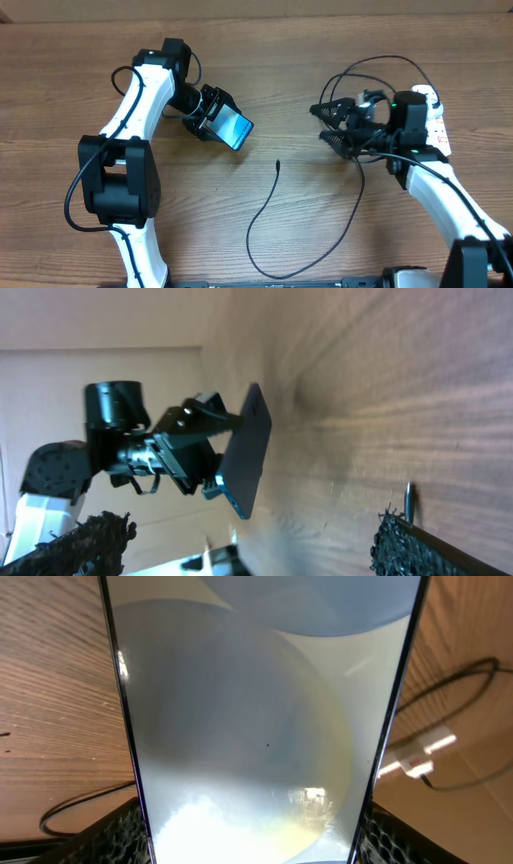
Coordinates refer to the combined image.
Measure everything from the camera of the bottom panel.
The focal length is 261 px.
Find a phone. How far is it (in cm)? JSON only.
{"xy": [256, 720], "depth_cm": 7.6}
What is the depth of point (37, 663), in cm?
12.4
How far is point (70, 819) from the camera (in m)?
0.294
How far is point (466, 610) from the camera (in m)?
0.201
